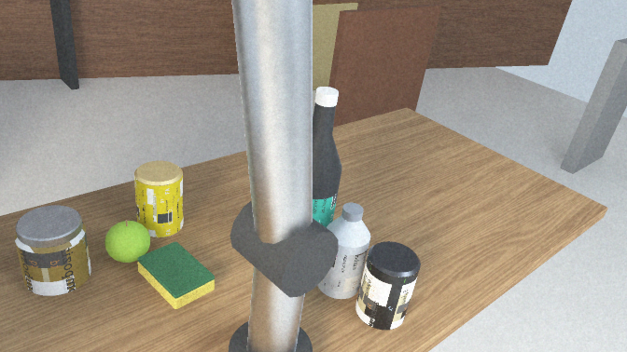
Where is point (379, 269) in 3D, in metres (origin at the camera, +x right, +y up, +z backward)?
(0.088, -0.126, -0.678)

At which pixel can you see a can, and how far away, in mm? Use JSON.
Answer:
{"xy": [160, 197], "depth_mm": 796}

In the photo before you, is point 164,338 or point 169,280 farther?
point 169,280

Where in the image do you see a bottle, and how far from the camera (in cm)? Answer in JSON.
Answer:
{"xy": [348, 253], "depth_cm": 72.6}

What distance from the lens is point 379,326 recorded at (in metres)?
0.721

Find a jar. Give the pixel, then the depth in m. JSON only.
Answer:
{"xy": [52, 250], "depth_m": 0.666}

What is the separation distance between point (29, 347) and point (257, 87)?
0.475 meters

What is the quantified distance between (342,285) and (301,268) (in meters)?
0.256

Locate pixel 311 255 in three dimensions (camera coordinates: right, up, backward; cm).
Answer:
(-0.2, -8.2, -51.8)

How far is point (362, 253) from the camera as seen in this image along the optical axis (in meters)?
0.737

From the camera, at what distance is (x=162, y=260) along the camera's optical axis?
29.78 inches

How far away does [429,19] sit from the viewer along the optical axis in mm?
2605

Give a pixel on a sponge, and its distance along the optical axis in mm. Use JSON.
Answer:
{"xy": [175, 274], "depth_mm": 735}

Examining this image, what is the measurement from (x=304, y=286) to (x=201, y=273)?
0.258 m

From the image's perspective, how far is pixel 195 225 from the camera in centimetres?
88.1

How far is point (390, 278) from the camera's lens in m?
0.675

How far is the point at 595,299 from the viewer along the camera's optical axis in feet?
7.108

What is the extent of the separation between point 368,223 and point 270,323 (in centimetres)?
41.6

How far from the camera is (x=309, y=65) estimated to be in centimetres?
41.3
